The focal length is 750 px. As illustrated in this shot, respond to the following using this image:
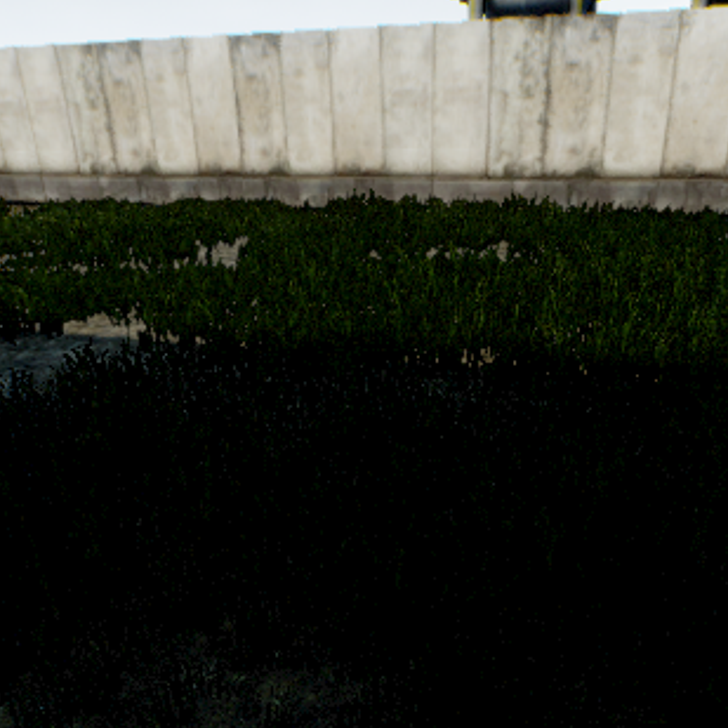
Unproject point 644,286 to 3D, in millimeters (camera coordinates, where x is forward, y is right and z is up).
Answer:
(9362, 3401, 887)

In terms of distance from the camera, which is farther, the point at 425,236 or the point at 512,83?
the point at 512,83

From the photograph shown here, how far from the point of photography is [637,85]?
16.2 meters

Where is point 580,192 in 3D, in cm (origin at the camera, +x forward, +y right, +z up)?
(1710, 470, 358)

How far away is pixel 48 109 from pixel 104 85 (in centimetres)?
194

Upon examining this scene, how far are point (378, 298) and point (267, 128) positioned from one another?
36.1 feet

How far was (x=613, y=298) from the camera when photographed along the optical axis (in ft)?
29.1

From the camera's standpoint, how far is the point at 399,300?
9136 mm

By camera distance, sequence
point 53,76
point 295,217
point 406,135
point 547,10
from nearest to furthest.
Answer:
point 295,217 < point 406,135 < point 53,76 < point 547,10

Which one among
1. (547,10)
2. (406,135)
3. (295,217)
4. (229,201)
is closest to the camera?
(295,217)

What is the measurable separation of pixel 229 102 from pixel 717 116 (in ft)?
35.6

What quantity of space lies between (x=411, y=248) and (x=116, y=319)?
217 inches

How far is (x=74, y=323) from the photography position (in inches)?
383

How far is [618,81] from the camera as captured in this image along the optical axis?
16.3m

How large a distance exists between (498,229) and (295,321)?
7181 mm

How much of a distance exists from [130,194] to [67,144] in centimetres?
212

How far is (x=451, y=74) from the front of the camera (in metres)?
17.5

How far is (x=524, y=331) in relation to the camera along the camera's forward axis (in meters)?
7.76

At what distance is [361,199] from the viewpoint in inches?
712

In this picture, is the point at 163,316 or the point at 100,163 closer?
the point at 163,316

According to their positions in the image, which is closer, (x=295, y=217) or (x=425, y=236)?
(x=425, y=236)

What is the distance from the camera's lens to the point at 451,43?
1732 cm

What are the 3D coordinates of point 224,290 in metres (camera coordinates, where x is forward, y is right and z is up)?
(10.36, -1.83, 0.89)
